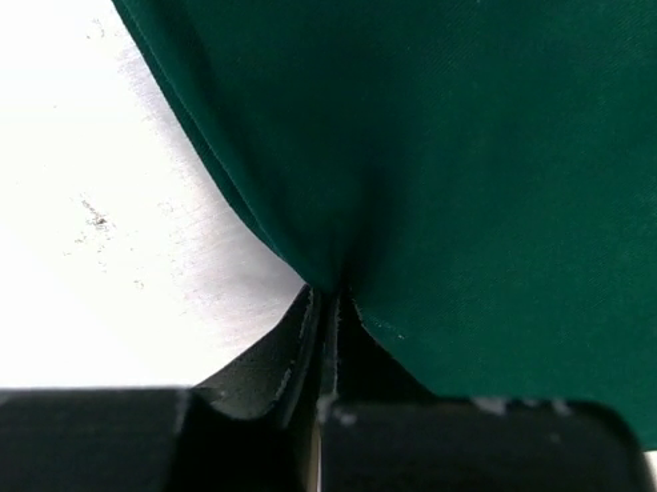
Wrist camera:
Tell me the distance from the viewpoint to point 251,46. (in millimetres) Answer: Point 251,46 sits about 111 millimetres away.
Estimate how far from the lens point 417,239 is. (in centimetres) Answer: Maybe 14.0 centimetres.
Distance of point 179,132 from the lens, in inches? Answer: The camera is 4.8 inches from point 179,132.
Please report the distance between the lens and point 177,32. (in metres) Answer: The depth is 0.107 metres.
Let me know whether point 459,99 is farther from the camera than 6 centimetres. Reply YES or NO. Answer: YES
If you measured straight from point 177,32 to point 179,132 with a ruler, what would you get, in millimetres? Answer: Around 23 millimetres, point to point.
